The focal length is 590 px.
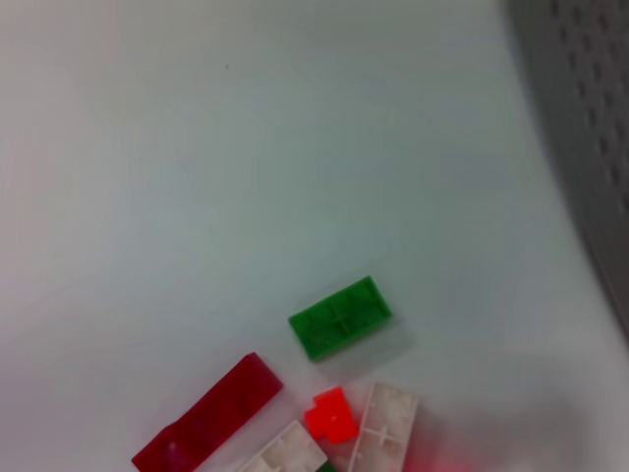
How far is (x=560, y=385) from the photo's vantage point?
20.6 cm

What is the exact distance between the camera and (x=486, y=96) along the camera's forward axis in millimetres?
236

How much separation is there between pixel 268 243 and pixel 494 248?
83mm

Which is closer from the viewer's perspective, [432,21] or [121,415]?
[121,415]

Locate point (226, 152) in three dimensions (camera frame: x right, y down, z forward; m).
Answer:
(-0.035, -0.033, 0.223)

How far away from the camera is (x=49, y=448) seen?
19.1 cm

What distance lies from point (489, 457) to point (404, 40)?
6.29 inches

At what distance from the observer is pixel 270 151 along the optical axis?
22.4 centimetres

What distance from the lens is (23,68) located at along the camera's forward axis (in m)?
0.228

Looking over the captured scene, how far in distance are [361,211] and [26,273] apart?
119 millimetres

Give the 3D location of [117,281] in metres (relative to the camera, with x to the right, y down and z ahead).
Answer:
(-0.070, 0.014, 0.207)

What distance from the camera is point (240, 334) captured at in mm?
205

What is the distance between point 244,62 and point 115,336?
0.374 ft

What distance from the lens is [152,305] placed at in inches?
8.10

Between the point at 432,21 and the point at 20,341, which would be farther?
the point at 432,21

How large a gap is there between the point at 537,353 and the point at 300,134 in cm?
11.7

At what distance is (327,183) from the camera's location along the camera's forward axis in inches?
8.74

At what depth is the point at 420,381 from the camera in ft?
0.669

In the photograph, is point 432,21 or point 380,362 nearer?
point 380,362

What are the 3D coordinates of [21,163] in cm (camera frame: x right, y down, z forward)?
(-10.8, -2.8, 21.7)

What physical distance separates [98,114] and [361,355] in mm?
131
